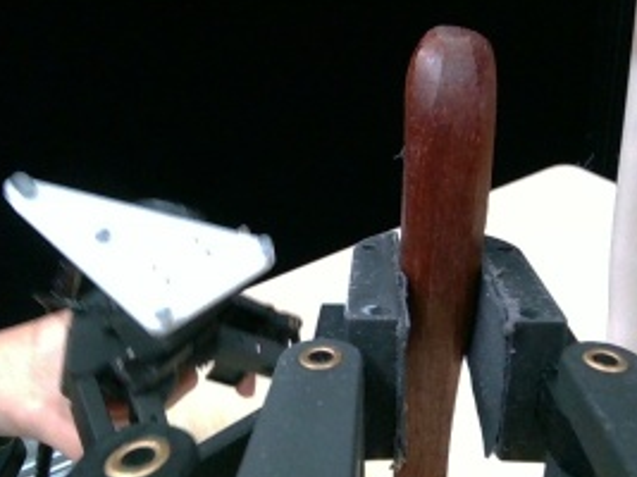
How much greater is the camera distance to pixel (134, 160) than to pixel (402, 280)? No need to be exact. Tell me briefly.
93 cm behind.
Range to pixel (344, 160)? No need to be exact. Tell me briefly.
Pixel (344, 160) sits about 117 cm away.
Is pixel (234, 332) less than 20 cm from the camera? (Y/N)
N.
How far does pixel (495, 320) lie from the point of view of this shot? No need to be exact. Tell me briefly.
Maybe 8 cm.
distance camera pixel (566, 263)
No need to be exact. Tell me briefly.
I'd estimate 47 cm.
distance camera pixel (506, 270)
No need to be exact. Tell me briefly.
Maybe 9 cm.
